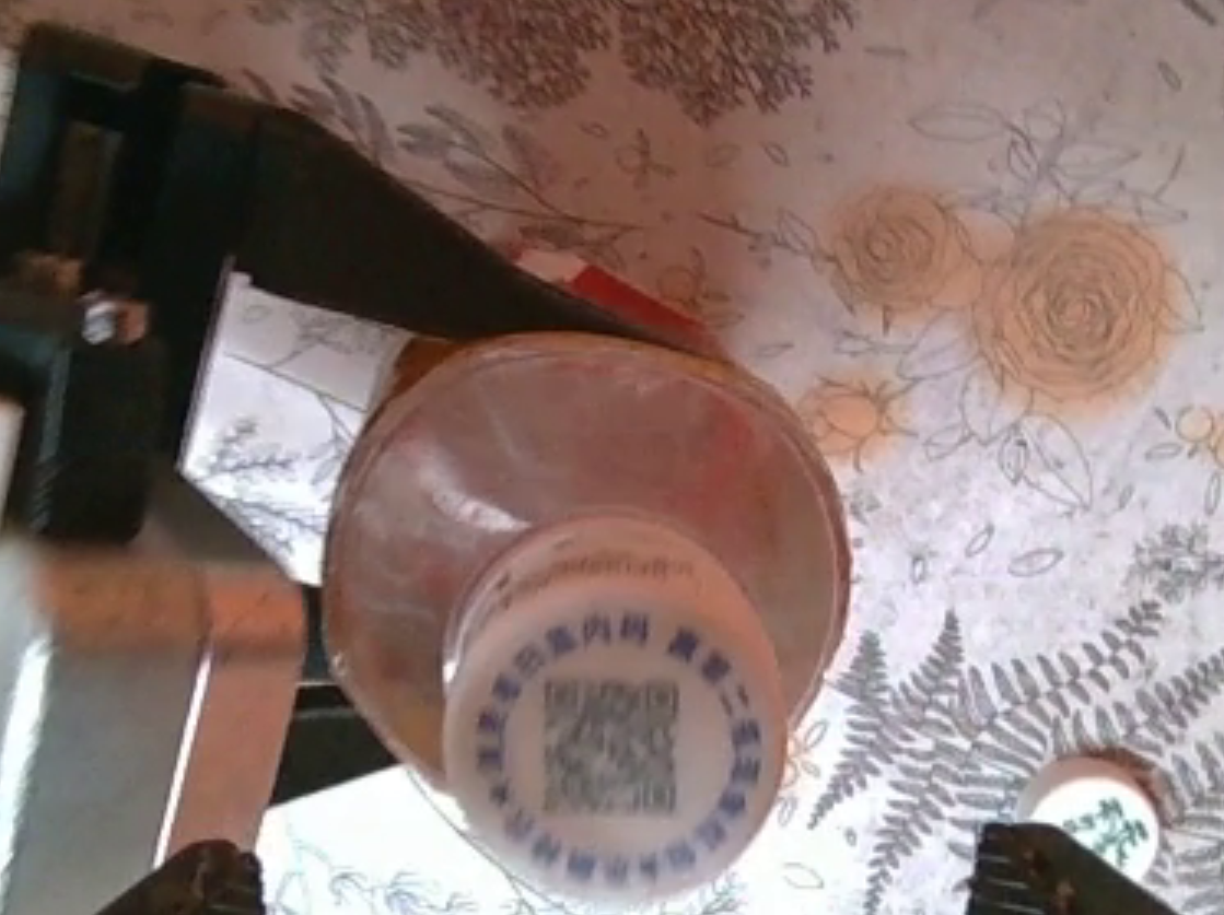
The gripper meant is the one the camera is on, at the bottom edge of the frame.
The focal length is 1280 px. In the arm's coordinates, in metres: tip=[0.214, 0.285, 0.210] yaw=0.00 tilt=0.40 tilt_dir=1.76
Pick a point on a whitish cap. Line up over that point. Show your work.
Whitish cap: pixel (615, 713)
Where the gripper would land: (634, 830)
Offset right in the picture ≈ -0.001 m
Offset up in the picture ≈ 0.010 m
Picture right, in the arm's axes = (cos(yaw), sin(yaw)) = (cos(0.00), sin(0.00)) = (1.000, 0.000)
Picture up, in the arm's axes = (-sin(yaw), cos(yaw)) = (0.000, 1.000)
Move = offset right × picture right + offset up × picture up = -0.001 × (1.000, 0.000) + 0.010 × (0.000, 1.000) = (-0.001, 0.010) m
Goal = tip + move = (0.214, 0.285) + (-0.001, 0.010) = (0.213, 0.295) m
Distance to move = √((-0.001)² + 0.010²) = 0.010 m
Lined up before the move (within 0.02 m)? 0.010 < 0.02, so yes
